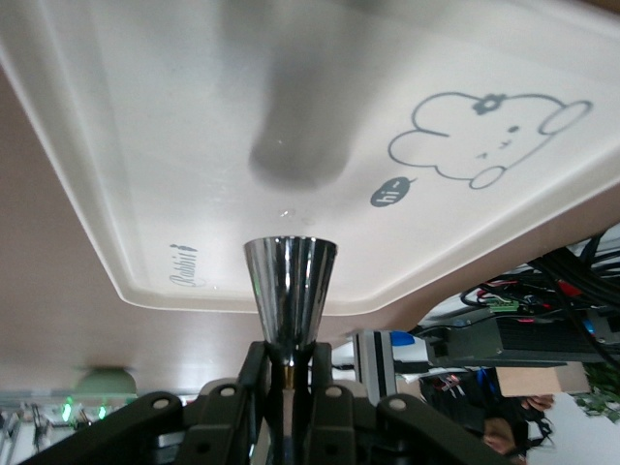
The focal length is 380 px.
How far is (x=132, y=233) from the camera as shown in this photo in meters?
0.212

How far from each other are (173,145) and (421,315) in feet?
1.157

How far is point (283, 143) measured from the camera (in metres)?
0.147

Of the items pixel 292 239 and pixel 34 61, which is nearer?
pixel 34 61

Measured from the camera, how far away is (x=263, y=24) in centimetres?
10.1

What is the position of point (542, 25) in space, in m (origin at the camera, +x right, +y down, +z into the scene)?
(0.065, -0.059, 0.105)

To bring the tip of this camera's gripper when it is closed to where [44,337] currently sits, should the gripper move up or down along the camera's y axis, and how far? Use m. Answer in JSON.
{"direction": "down", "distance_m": 0.069}

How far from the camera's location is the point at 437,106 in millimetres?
132

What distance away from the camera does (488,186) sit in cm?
18.3

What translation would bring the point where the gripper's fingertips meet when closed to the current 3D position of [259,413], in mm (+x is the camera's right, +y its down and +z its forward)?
(-9, 1, -31)

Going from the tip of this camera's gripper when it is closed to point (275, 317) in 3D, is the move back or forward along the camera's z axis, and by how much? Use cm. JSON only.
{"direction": "back", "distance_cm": 1.8}

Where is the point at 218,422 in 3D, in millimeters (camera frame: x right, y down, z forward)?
(-25, 48, 97)

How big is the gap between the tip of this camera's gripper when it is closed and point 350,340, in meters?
0.405

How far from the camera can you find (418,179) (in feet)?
0.575

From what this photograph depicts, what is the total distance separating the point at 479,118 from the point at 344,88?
0.054 metres

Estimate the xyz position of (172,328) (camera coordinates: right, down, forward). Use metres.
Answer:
(-0.171, 0.112, 0.456)

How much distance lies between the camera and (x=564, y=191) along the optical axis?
17.9cm

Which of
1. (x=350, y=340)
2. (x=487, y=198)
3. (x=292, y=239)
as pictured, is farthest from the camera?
(x=350, y=340)

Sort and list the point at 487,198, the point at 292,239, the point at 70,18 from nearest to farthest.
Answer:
the point at 70,18
the point at 292,239
the point at 487,198

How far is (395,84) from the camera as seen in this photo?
0.123 meters

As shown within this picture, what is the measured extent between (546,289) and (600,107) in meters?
0.239

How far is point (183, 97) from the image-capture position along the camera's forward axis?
4.84 inches

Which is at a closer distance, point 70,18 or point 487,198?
point 70,18

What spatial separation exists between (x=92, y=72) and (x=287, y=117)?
6.2 cm

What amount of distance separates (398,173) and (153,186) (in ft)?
0.365

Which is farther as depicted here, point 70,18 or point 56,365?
point 56,365
